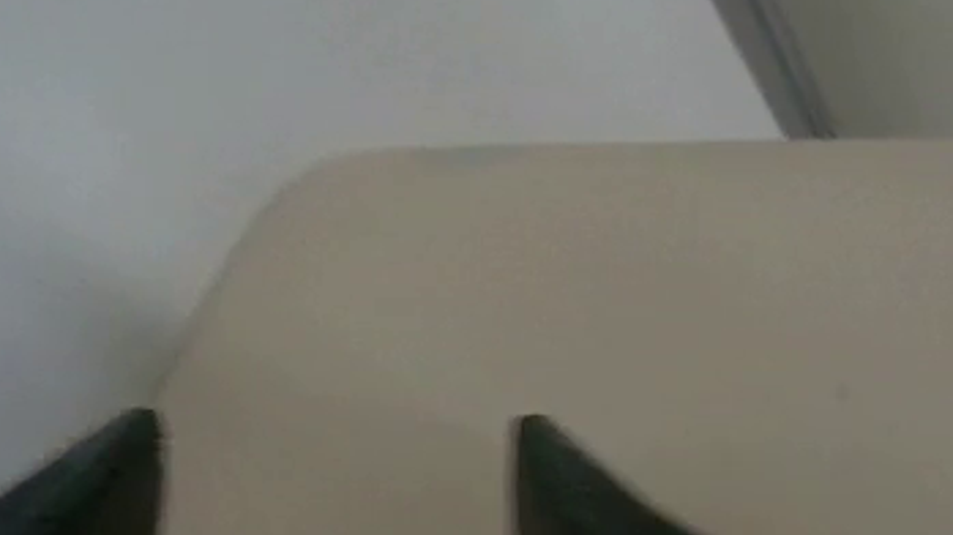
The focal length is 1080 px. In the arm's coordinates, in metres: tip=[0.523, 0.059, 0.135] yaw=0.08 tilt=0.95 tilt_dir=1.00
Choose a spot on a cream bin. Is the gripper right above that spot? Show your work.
Cream bin: at (705, 361)
Where the gripper would land: (11, 317)
Offset right in the image ≈ 0.054 m
Offset up in the image ≈ 0.007 m, after correcting for the viewing angle (in raw pixels, the point is below the landing spot)
Image right, in the arm's axes = (cos(yaw), sin(yaw)) = (cos(0.08), sin(0.08)) = (0.997, 0.080)
Image up, in the arm's axes = (-sin(yaw), cos(yaw)) = (-0.080, 0.997)
Move = offset right × image right + offset up × image up = 0.054 × (0.997, 0.080) + 0.007 × (-0.080, 0.997) = (0.053, 0.011) m
Goal = tip + move = (0.523, 0.059) + (0.053, 0.011) = (0.576, 0.070) m
Length of the move = √(0.053² + 0.011²) = 0.054 m
Lined up (within 0.02 m)? 0.054 ≥ 0.02, so no
